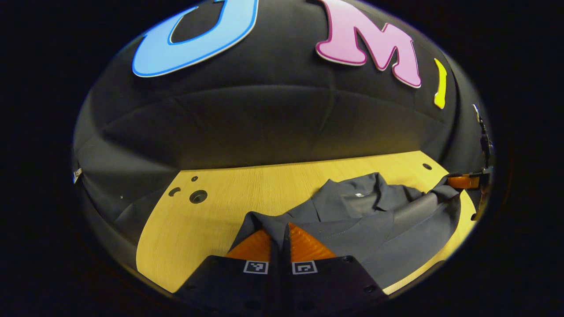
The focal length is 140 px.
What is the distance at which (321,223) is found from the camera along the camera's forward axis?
23.7cm

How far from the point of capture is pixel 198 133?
0.29 meters

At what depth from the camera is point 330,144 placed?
1.229 ft

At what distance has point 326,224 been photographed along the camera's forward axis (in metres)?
0.23

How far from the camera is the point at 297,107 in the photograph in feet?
0.91

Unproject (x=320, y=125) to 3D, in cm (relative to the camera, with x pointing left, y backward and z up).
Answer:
(-9.3, -32.0, 10.0)

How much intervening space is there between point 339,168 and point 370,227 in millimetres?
225

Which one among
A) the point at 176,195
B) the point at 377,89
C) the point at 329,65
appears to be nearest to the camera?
the point at 329,65

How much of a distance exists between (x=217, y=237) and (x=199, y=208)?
10.3cm

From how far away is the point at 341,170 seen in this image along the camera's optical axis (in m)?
0.39

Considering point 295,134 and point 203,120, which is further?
point 295,134

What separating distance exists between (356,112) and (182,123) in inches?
16.58

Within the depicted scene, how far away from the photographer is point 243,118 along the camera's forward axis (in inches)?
11.09

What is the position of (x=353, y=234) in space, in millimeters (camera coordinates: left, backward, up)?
(-130, -200, -149)

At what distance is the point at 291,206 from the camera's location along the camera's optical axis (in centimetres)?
28.7

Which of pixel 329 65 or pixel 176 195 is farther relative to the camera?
pixel 176 195

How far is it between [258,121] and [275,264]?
0.950ft
